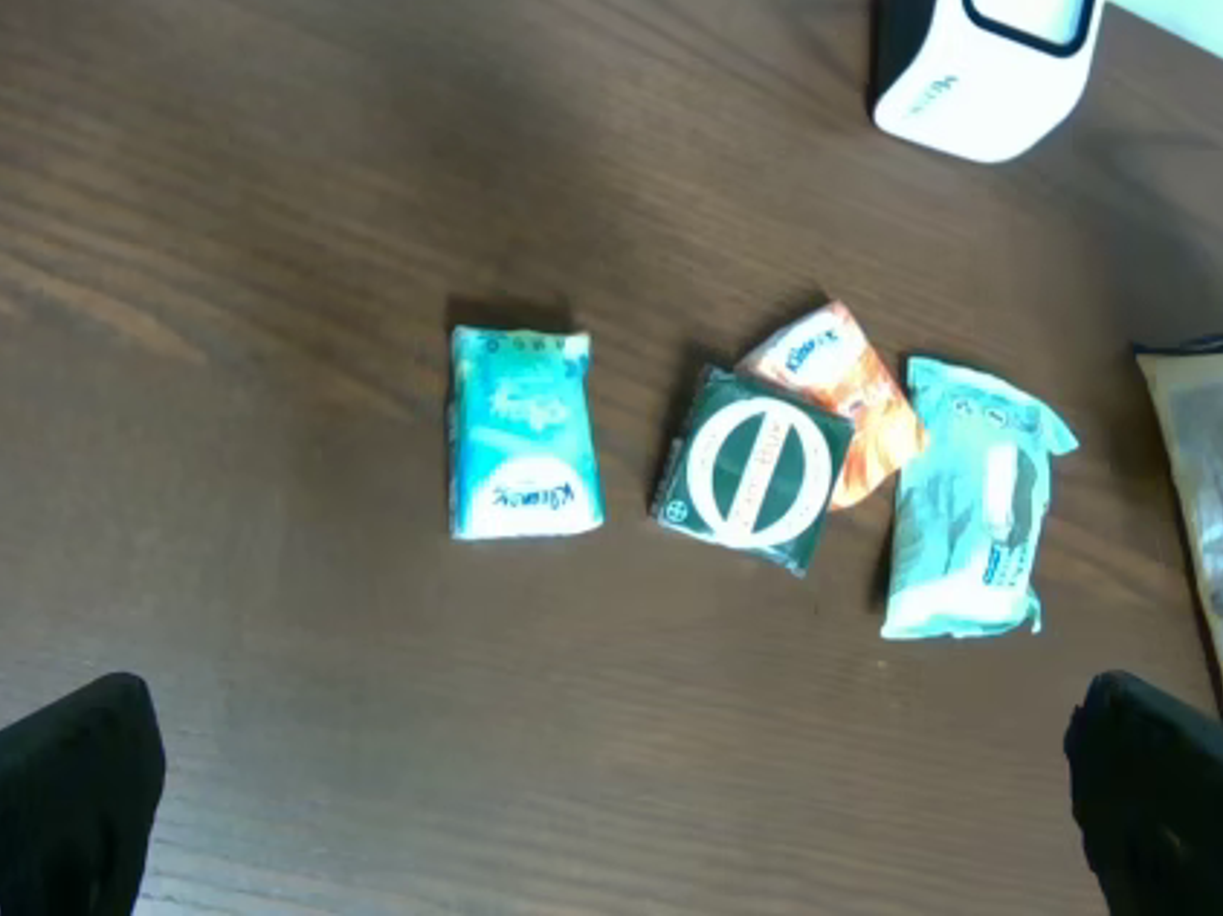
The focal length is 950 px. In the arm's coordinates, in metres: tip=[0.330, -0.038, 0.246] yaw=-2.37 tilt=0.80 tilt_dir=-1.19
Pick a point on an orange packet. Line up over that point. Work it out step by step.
Orange packet: pixel (815, 360)
Going straight down, the gripper lands at: (332, 674)
Error right in the picture ≈ 0.179 m
Error up in the picture ≈ 0.124 m
Picture right, in the arm's axes = (cos(yaw), sin(yaw)) = (cos(-2.37), sin(-2.37)) = (-0.717, -0.697)
Picture up, in the arm's axes = (-sin(yaw), cos(yaw)) = (0.697, -0.717)
Move = error right × picture right + error up × picture up = 0.179 × (-0.717, -0.697) + 0.124 × (0.697, -0.717) = (-0.042, -0.214) m
Goal = tip + move = (0.330, -0.038) + (-0.042, -0.214) = (0.288, -0.252) m
Distance to move = √((-0.042)² + (-0.214)²) = 0.218 m
Lined up already (within 0.02 m)? 0.218 ≥ 0.02, so no
